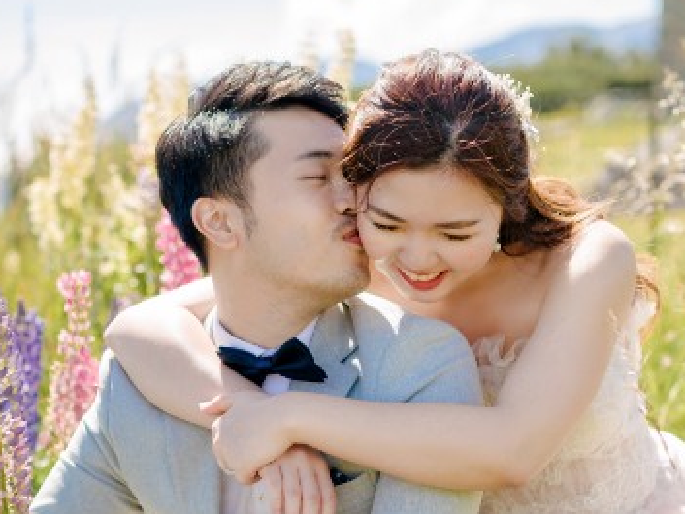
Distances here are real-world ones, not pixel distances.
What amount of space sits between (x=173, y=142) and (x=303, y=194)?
0.30 meters

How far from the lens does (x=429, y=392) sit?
8.35 ft

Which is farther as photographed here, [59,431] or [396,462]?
[59,431]

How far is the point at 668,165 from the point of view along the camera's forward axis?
12.8ft

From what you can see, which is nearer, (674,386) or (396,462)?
(396,462)

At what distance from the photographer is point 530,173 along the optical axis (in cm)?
292

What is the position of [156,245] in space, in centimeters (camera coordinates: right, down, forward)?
(-52, -3, 413)

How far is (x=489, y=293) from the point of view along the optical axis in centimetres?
297

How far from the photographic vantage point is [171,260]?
3.64 meters

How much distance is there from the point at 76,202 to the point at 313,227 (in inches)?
91.6

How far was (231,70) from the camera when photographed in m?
2.72

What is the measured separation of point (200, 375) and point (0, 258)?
3.58m

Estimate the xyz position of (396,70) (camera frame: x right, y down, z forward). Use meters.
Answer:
(0.10, -0.33, 2.67)

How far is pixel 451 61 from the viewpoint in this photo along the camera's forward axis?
2.71 meters

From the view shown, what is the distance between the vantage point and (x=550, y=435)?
8.35ft

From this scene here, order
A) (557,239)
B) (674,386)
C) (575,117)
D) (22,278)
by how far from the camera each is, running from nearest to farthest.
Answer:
(557,239), (674,386), (22,278), (575,117)

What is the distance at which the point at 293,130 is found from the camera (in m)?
2.66

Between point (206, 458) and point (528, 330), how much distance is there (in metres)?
0.71

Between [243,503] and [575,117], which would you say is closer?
[243,503]

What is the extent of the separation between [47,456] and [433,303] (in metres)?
1.24

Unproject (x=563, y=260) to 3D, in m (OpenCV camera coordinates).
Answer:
(0.43, 0.01, 2.83)

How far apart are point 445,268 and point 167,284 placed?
118 centimetres

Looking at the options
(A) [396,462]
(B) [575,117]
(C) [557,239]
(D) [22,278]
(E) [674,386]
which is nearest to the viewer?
(A) [396,462]
